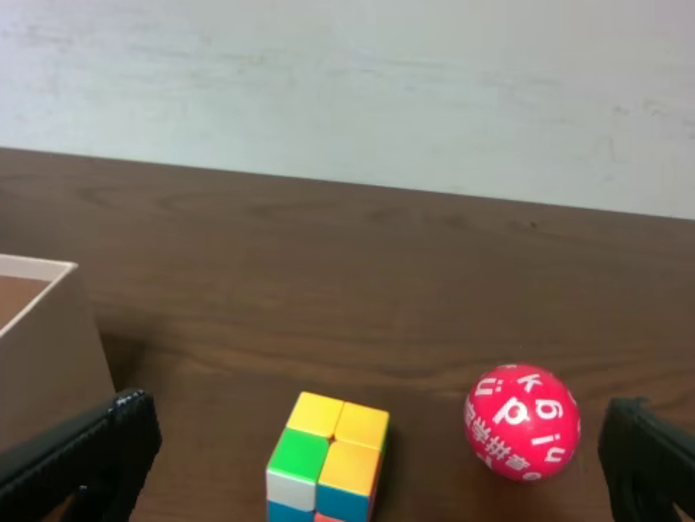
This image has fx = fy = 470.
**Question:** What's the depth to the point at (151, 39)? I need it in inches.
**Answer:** 22

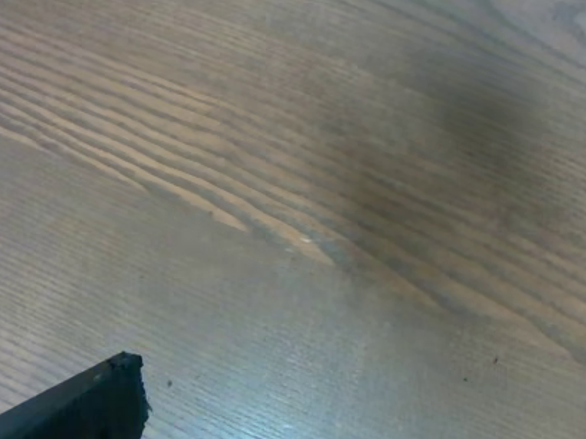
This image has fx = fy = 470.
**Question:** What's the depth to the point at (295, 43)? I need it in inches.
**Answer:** 14

